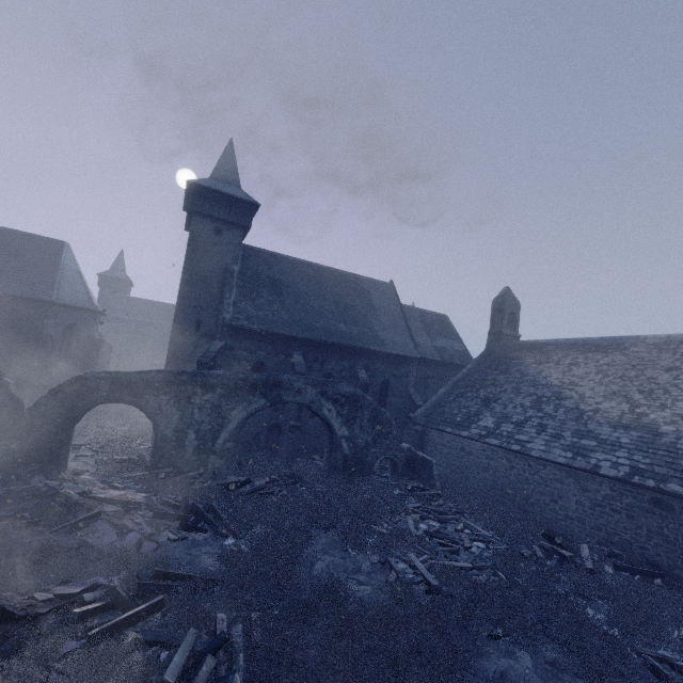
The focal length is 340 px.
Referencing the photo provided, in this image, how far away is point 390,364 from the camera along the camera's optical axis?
23.4 meters

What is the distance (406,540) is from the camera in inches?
421

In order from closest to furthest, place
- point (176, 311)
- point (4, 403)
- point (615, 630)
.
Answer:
point (615, 630) < point (4, 403) < point (176, 311)

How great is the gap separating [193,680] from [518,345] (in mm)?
23502

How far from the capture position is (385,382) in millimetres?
23547

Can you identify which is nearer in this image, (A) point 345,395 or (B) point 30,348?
(A) point 345,395

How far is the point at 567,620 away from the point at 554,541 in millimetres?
4850

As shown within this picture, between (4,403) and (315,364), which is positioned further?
(315,364)

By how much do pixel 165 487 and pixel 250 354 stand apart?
329 inches

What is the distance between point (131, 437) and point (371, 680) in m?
18.1

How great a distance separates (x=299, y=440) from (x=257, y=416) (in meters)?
2.93

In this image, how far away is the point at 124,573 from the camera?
300 inches

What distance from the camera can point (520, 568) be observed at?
388 inches

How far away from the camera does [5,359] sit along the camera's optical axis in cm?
2120

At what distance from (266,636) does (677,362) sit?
18.7 metres

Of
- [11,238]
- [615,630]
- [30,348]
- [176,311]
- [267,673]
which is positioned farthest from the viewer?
[11,238]

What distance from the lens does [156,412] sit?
13734 mm

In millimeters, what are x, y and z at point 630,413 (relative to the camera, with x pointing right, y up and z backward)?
(11663, -2910, -13797)

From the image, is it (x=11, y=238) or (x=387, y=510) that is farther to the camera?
(x=11, y=238)

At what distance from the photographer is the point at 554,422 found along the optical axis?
15.6m

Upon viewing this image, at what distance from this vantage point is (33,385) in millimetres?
20469

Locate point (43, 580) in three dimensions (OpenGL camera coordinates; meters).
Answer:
(-6.06, -4.85, -6.94)

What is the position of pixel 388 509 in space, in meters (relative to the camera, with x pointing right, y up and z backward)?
(1.89, -6.70, -13.62)
